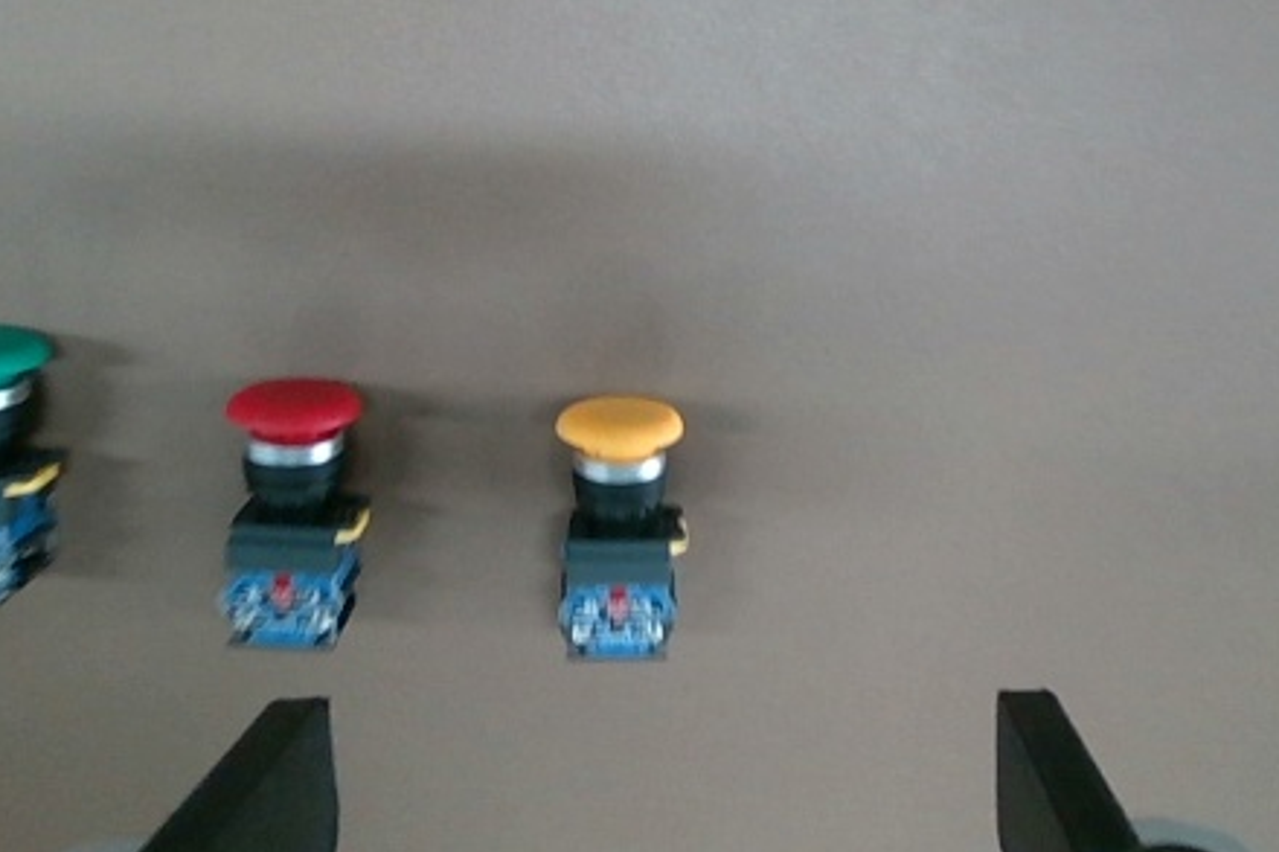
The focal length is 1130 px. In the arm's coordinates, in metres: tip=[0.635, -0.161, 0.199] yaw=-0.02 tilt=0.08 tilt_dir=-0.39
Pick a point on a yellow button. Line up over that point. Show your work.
Yellow button: at (606, 428)
Going straight down, the gripper lands at: (651, 398)
Offset right in the picture ~ -0.014 m
Offset up in the picture ~ -0.006 m
Picture right, in the arm's axes = (cos(yaw), sin(yaw)) = (cos(-0.02), sin(-0.02)) = (1.000, -0.020)
Picture up, in the arm's axes = (-sin(yaw), cos(yaw)) = (0.020, 1.000)
Move = offset right * picture right + offset up * picture up = -0.014 * (1.000, -0.020) + (-0.006) * (0.020, 1.000) = (-0.014, -0.006) m
Target = tip + move = (0.635, -0.161) + (-0.014, -0.006) = (0.621, -0.167) m
Length of the move = sqrt((-0.014)**2 + (-0.006)**2) = 0.015 m
Lined up already (within 0.02 m)? 0.015 < 0.02, so yes
